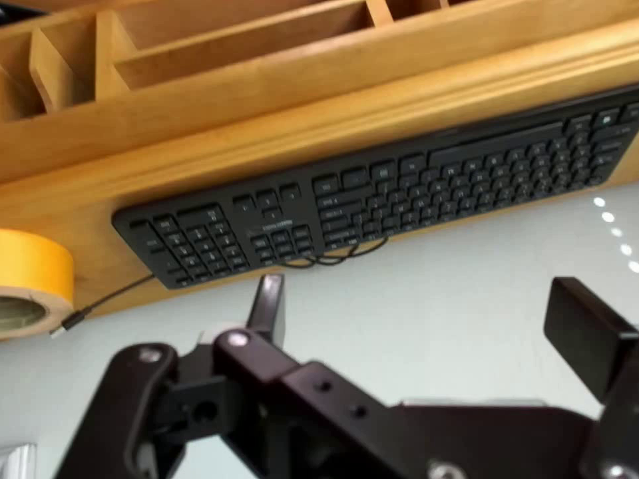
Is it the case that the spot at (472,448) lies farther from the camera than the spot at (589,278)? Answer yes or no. No.
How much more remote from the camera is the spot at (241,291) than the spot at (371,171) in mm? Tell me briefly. Just about 192 millimetres.
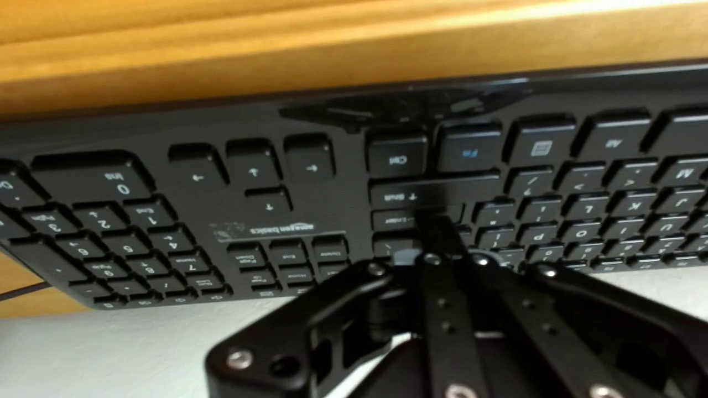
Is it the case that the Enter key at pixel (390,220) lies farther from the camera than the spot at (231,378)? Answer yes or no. Yes.
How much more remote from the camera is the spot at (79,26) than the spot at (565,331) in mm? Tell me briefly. Just about 31 millimetres.
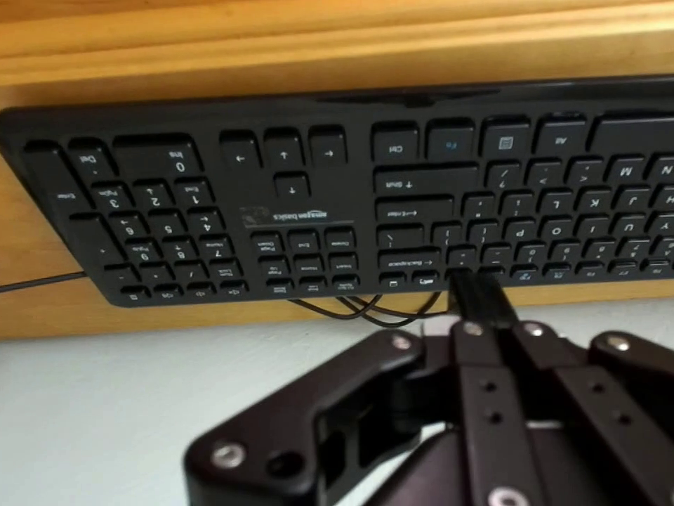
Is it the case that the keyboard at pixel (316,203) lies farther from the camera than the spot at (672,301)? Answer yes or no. No.
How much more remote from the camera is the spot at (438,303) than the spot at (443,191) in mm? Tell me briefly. Just about 116 millimetres.
